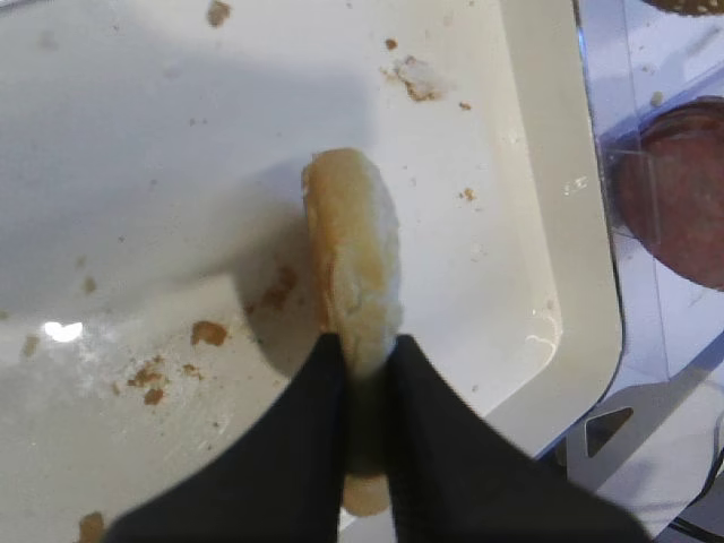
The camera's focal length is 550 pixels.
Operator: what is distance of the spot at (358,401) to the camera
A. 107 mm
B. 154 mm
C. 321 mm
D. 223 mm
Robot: A
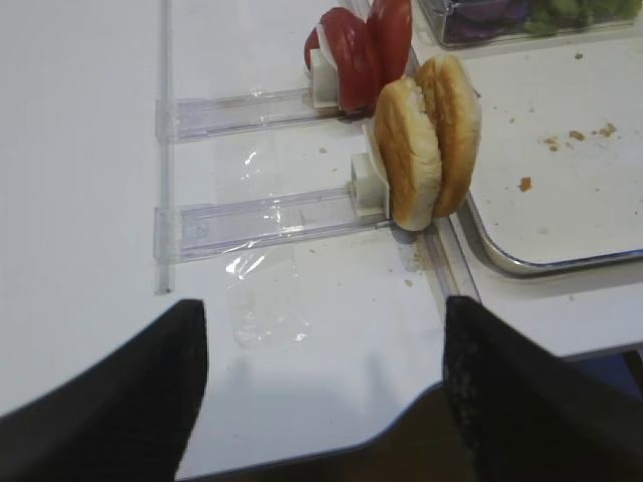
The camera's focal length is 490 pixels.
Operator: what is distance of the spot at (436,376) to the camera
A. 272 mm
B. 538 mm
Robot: A
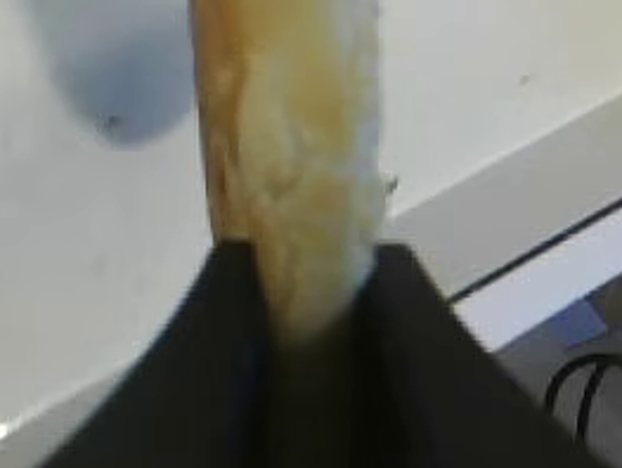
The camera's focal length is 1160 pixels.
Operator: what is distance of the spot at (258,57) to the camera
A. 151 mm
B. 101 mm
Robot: B
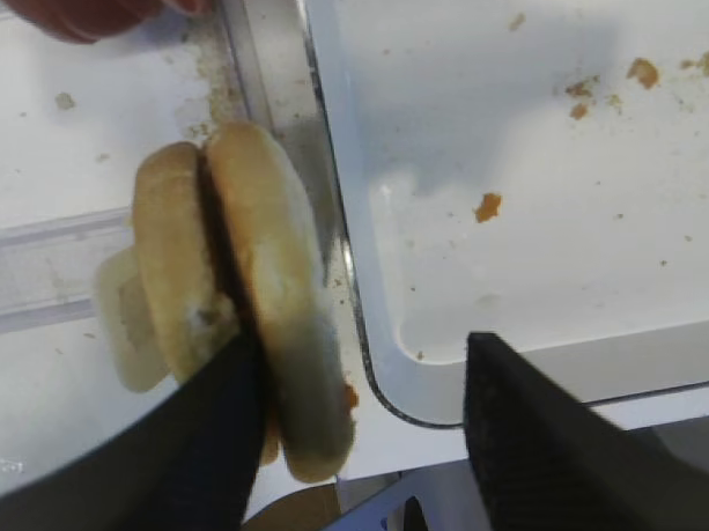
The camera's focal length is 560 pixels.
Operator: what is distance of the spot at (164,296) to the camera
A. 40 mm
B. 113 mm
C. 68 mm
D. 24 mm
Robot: B
